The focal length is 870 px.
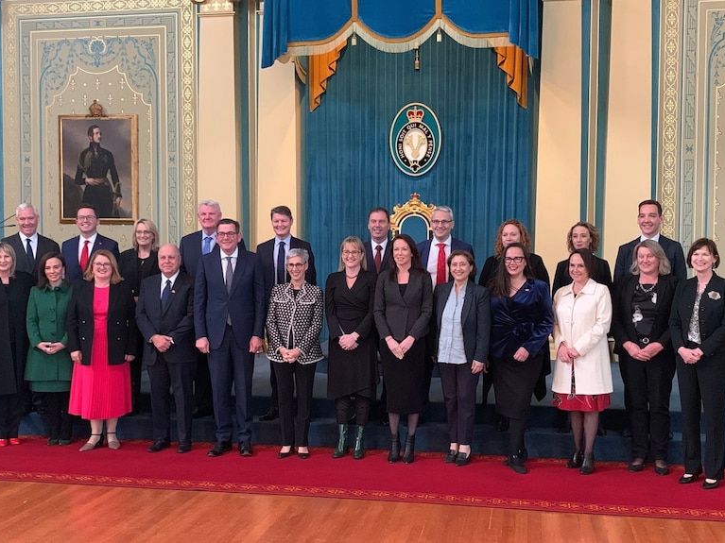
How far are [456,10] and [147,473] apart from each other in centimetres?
394

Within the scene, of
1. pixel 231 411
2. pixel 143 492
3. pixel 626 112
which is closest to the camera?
pixel 143 492

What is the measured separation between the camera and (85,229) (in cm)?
624

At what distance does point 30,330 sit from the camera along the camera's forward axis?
5.97m

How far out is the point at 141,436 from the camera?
244 inches

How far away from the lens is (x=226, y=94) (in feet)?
27.8

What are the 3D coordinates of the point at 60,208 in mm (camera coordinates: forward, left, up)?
(8921, 3093, 650)

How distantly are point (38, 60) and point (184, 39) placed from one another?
159 cm

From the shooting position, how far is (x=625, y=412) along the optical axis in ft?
18.9

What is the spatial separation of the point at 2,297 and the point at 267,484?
2.40 metres

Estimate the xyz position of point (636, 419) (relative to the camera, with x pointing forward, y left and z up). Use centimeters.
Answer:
(533, -166, -90)

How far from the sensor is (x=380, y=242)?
19.6ft

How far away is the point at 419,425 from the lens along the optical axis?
5925 mm

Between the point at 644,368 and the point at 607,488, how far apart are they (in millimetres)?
778

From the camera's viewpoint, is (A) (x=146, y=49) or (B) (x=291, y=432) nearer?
(B) (x=291, y=432)

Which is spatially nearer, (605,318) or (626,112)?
(605,318)

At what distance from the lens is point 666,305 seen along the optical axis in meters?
5.17

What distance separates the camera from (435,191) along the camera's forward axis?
8536 mm

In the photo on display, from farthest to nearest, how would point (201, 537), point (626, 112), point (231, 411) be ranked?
point (626, 112) > point (231, 411) > point (201, 537)

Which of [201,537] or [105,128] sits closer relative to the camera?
[201,537]

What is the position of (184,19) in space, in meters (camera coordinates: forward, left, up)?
(8.68, 1.77, 2.51)

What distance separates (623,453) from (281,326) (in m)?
2.31

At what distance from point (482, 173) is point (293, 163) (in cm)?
183
